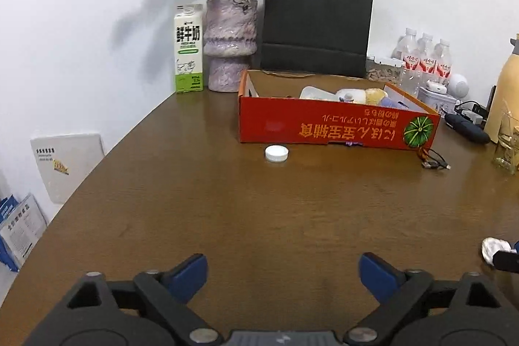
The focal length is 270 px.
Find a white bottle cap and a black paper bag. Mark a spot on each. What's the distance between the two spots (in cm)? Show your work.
White bottle cap: pixel (276, 154), depth ≈ 34.5 cm
Black paper bag: pixel (315, 34), depth ≈ 55.2 cm
Difference across the image ≈ 32.3 cm
Depth difference = 55.2 - 34.5 = 20.7 cm
Total distance = √(difference across the image² + depth difference²) = √(32.3² + 20.7²) = 38.4 cm
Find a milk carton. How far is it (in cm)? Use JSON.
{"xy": [189, 49], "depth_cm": 56.9}
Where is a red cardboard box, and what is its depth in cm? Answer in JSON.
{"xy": [338, 125], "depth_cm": 38.0}
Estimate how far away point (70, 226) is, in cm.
21.8
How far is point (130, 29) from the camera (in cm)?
59.6
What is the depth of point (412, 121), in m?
0.383
